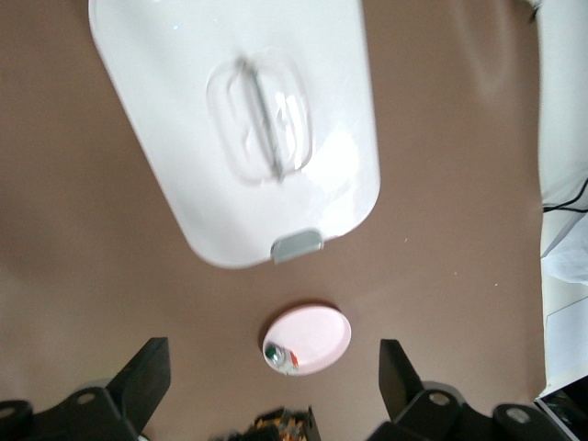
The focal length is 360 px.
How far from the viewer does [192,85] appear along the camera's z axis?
1.077 feet

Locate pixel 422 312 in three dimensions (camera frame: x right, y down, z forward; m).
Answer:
(0.277, 0.196, 0.785)

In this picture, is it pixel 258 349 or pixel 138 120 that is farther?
pixel 258 349

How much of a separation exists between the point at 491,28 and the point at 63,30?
0.573 metres

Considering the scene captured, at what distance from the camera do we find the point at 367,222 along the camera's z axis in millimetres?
636

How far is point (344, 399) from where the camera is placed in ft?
2.842

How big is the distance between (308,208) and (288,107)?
11.7cm

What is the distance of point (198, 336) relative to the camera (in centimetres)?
66.6

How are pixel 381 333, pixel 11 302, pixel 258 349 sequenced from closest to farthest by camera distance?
pixel 11 302, pixel 258 349, pixel 381 333

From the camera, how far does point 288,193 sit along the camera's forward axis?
0.402 m

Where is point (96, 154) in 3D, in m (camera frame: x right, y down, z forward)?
(-0.271, -0.094, 0.477)

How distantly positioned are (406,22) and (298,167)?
28.4 cm

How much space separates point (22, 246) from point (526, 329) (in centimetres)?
110.0

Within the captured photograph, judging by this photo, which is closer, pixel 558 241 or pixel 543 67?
pixel 543 67

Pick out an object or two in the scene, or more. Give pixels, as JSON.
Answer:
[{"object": "switch", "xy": [287, 425]}]

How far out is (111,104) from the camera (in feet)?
1.489

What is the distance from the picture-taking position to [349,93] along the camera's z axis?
0.368 metres

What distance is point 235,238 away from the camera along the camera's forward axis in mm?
413
